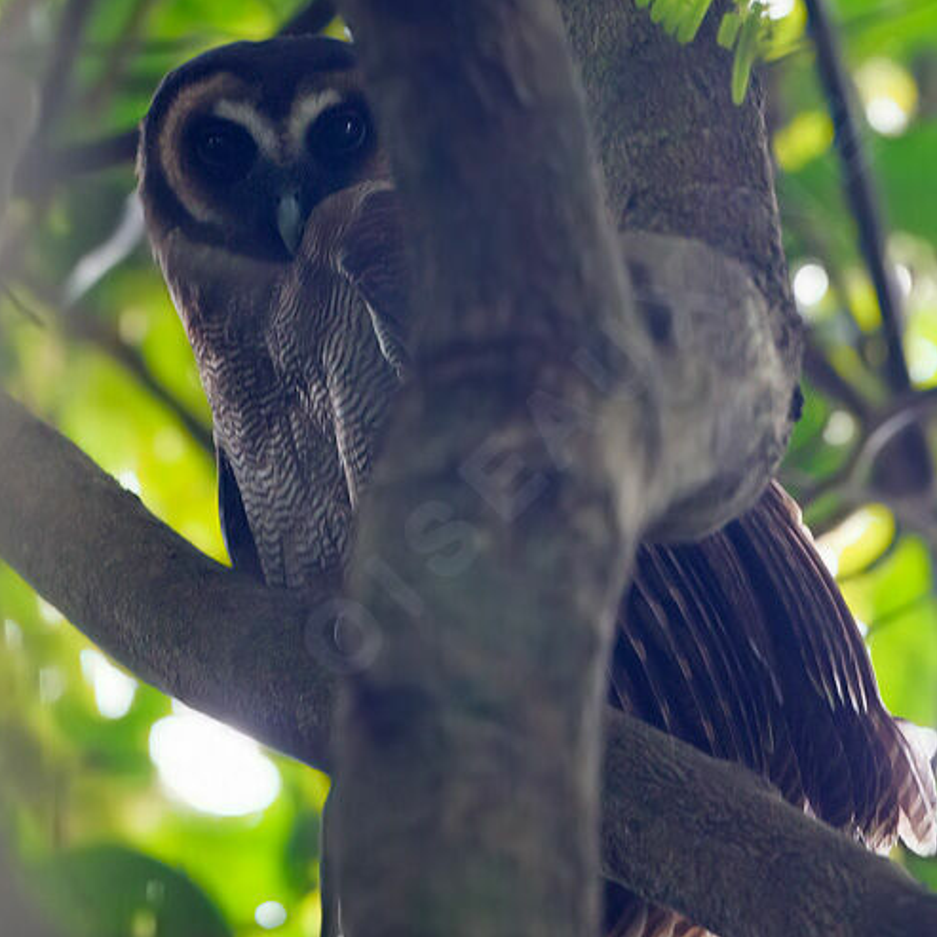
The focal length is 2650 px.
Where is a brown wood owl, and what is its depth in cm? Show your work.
Pixel: (325, 405)
Opposite edges: (147, 132), (926, 848)
Apparent size = sqrt((926 - 147)^2 + (848 - 132)^2) = 1058 px
Real size: about 47.8 cm
Depth = focal length * real size / apparent size = 2650 * 47.8 / 1058 = 119.7 cm
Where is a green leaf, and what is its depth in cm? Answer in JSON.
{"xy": [139, 922], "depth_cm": 113.5}
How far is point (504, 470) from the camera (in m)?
0.70
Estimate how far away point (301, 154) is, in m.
1.27
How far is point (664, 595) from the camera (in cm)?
108.7
